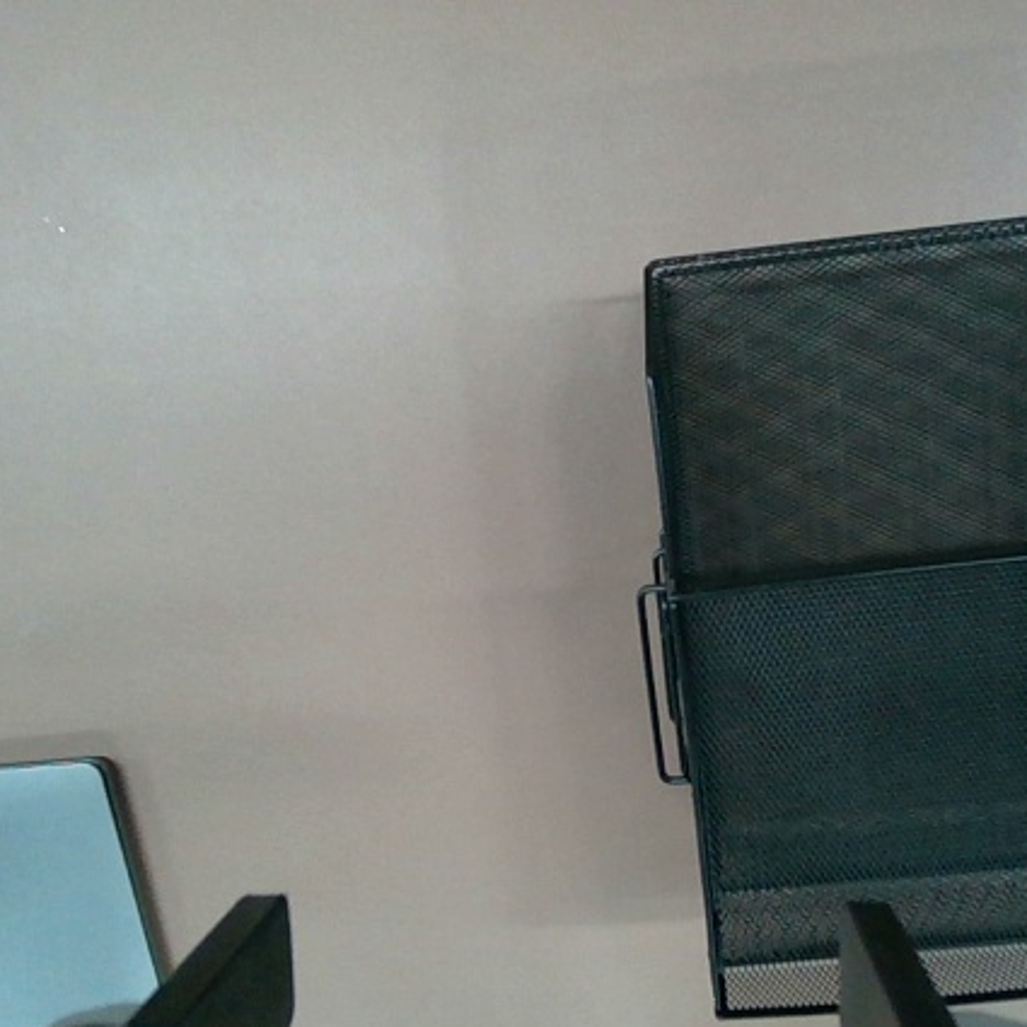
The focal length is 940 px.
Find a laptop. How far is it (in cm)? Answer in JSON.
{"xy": [6, 924], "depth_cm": 59.5}
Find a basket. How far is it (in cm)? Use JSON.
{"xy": [972, 602], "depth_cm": 52.0}
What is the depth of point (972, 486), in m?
0.51
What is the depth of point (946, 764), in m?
0.54
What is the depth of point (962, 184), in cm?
47.4
